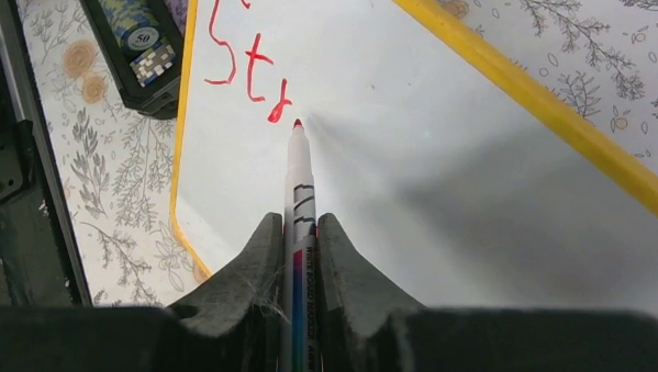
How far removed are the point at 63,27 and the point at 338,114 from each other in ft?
1.381

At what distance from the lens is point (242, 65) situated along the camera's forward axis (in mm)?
212

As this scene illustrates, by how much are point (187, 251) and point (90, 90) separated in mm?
193

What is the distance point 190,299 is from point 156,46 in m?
0.336

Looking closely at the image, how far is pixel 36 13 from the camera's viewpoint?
1.574ft

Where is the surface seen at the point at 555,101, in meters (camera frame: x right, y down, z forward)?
(0.059, -0.022, 0.126)

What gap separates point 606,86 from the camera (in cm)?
34.1

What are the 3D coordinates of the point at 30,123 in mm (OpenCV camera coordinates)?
(-302, -63, 459)

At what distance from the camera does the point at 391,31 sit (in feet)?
0.485

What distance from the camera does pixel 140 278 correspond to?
0.404m

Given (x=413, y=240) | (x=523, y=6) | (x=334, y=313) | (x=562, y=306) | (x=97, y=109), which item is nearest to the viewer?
(x=334, y=313)

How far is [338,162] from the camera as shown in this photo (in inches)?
7.70

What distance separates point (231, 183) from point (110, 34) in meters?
0.215

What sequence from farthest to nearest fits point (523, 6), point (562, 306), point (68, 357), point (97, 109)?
point (97, 109), point (523, 6), point (562, 306), point (68, 357)

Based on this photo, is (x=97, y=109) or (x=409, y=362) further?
(x=97, y=109)

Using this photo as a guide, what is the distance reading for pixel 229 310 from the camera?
76 millimetres

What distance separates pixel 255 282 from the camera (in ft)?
0.296

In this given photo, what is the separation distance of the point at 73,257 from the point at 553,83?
0.433 metres

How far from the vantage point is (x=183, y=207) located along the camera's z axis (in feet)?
1.112

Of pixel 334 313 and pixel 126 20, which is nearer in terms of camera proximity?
pixel 334 313

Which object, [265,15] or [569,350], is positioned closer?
[569,350]

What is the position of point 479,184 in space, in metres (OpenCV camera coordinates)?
(0.047, 0.000, 0.151)

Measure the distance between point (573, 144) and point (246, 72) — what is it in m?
0.140
